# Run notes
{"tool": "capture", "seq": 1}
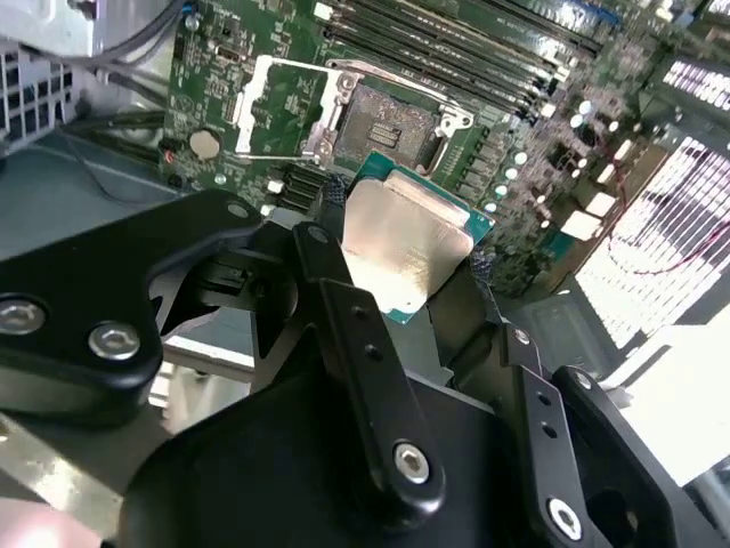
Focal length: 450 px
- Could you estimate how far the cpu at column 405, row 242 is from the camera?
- 14.6 cm, roughly.
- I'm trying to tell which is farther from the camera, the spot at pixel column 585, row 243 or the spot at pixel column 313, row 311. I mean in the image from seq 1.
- The spot at pixel column 585, row 243 is the more distant one.
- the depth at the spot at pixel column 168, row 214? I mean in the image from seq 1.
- It's 9.1 cm away.
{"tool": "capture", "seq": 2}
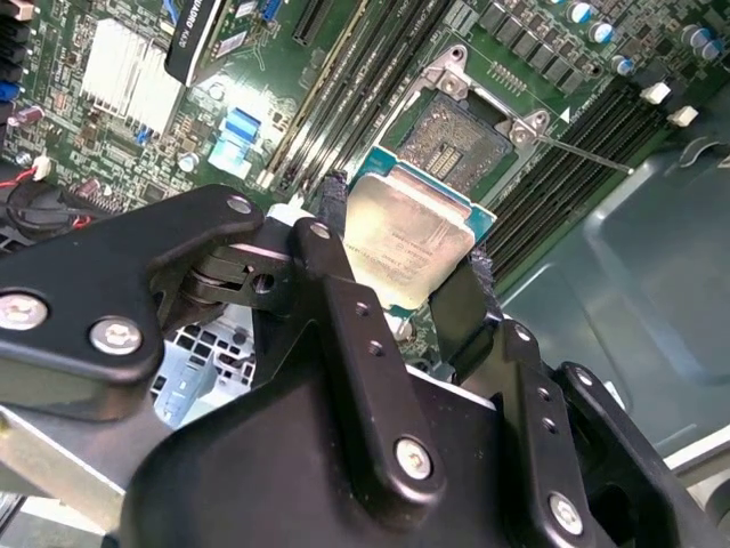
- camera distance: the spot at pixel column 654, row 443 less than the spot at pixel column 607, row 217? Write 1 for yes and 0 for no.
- 1
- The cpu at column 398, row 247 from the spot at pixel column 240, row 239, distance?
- Roughly 6.0 cm in a straight line.
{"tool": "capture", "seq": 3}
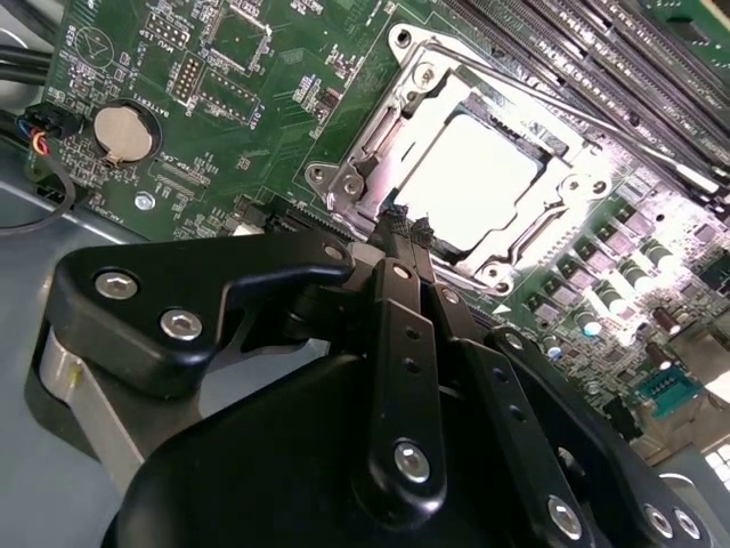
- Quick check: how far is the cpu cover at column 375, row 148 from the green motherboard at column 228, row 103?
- About 5.4 cm, straight-line.
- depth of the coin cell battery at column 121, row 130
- 15.8 cm, roughly.
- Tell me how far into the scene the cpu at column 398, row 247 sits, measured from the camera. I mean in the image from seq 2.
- That's 14.6 cm.
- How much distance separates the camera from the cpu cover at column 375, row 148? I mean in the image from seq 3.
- Estimated at 16.1 cm.
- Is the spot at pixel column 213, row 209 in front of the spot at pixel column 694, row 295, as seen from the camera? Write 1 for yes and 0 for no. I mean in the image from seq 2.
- 1
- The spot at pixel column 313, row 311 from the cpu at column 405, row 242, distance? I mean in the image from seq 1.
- ~6.4 cm
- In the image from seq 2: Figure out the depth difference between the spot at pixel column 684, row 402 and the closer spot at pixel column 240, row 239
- Around 6.6 cm deeper.
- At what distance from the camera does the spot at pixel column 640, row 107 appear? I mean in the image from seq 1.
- It's 29.3 cm away.
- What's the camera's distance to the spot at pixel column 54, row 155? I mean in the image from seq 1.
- It's 30.9 cm away.
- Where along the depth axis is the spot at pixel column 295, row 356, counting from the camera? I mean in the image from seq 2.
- Somewhere near 9.1 cm.
